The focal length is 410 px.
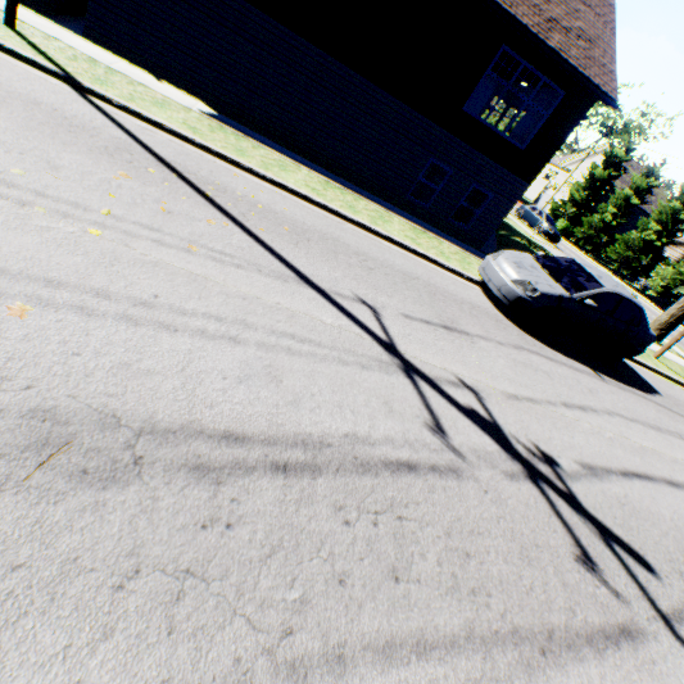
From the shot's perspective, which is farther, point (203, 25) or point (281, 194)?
point (203, 25)

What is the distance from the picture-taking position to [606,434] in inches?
268

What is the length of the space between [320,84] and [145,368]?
12.7 metres

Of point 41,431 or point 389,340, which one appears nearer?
point 41,431

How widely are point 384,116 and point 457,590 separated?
45.7ft

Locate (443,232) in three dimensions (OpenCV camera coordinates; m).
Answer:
(3.11, -3.40, 12.66)

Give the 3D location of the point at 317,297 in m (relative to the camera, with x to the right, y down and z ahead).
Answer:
(-0.32, -0.59, 5.24)

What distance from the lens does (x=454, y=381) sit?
544 centimetres

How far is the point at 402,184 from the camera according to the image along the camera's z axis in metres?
14.9

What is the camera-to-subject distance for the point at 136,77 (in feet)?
27.9

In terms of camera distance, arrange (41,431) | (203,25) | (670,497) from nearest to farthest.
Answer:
(41,431), (670,497), (203,25)

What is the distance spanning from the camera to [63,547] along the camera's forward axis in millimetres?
1944

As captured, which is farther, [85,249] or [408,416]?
[408,416]

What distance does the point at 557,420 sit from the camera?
6.23 meters

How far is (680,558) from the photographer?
16.4 feet

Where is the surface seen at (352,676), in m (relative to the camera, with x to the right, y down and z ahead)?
(0.05, 1.72, 2.21)

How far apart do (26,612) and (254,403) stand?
5.87ft

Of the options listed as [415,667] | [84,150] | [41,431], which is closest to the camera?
[41,431]

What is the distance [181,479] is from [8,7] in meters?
9.15

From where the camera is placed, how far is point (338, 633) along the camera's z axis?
2331 millimetres

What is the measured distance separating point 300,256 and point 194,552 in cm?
446

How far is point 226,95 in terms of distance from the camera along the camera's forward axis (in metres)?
12.3

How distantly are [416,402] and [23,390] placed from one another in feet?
11.4
